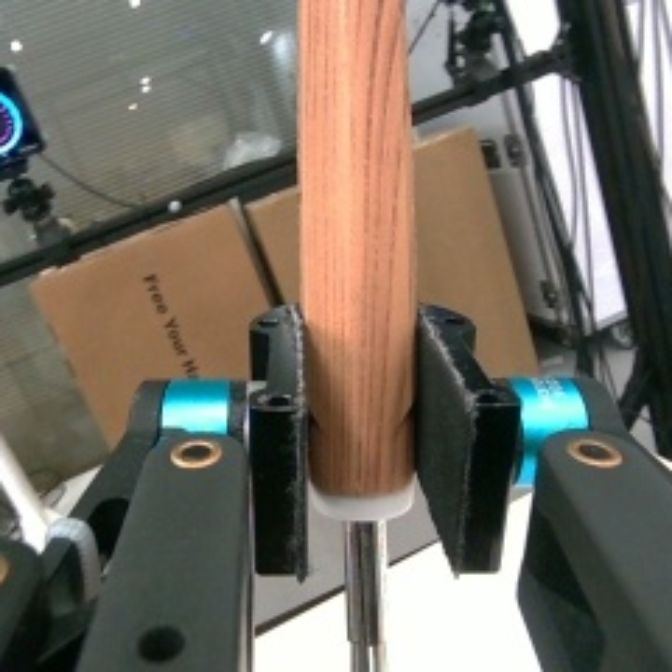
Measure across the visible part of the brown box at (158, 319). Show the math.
Real size ≈ 61.1 cm
Opposite edges: (72, 362), (256, 272)
Apparent size = √((256 - 72)² + (362 - 272)²) = 205 px
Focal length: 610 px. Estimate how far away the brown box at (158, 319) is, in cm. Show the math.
Distance = focal length × real size / apparent size = 610 × 61.1 / 205 = 181.8 cm
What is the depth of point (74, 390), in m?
2.575
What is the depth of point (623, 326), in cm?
204.1
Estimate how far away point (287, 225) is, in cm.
184.5
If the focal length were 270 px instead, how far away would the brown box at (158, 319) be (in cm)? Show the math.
Distance = focal length × real size / apparent size = 270 × 61.1 / 205 = 80.5 cm
